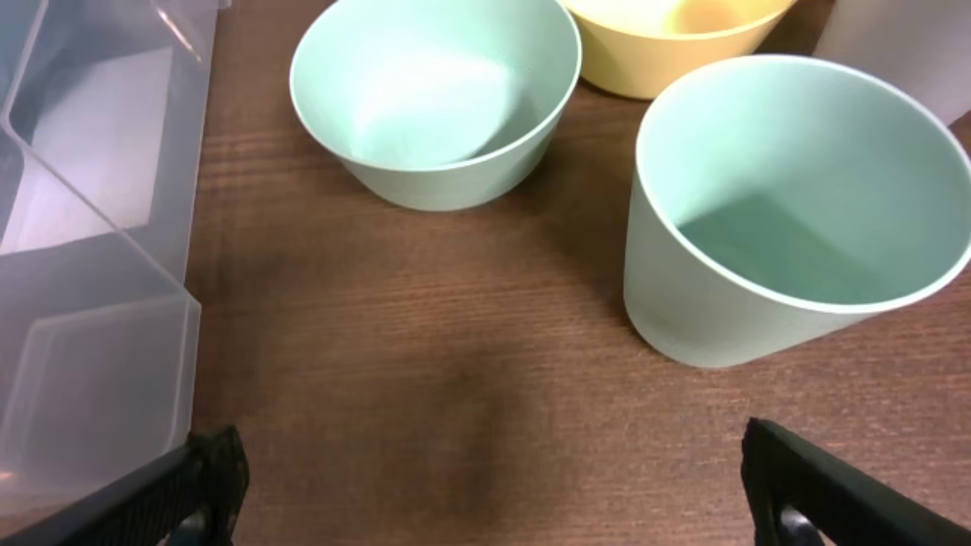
### To get the container at 113,364 onto the green cup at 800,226, is the required image direction down or up?
up

### Which direction, right or left, gets the green cup over to the container at 113,364?
left

